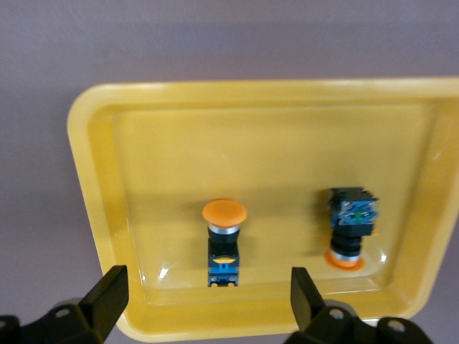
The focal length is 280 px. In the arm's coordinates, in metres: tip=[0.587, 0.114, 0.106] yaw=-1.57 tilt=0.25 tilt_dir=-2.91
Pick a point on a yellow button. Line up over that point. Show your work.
Yellow button: at (222, 213)
Spot straight below the gripper: (211, 200)
Offset right in the picture ≈ 0.009 m
Offset up in the picture ≈ -0.006 m
Picture right, in the arm's axes = (cos(yaw), sin(yaw)) = (cos(-1.57), sin(-1.57)) = (0.001, -1.000)
Picture up, in the arm's axes = (-sin(yaw), cos(yaw)) = (1.000, 0.001)
Move = offset right × picture right + offset up × picture up = 0.009 × (0.001, -1.000) + (-0.006) × (1.000, 0.001) = (-0.006, -0.009) m
Goal = tip + move = (0.587, 0.114) + (-0.006, -0.009) = (0.581, 0.105) m
Distance to move = √((-0.006)² + (-0.009)²) = 0.011 m
Lined up before moving (within 0.02 m)? 0.011 < 0.02, so yes
